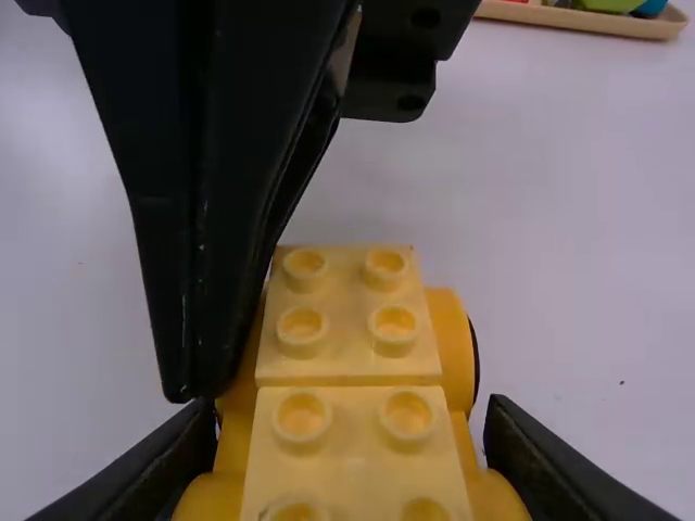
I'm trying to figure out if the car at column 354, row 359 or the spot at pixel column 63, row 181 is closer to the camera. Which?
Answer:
The car at column 354, row 359.
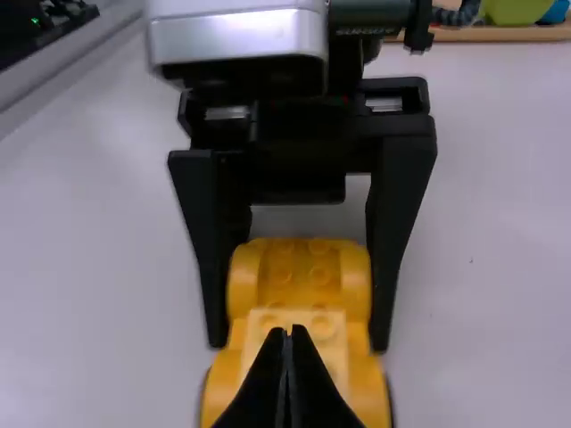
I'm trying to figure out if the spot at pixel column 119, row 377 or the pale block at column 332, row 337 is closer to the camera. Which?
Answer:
The pale block at column 332, row 337.
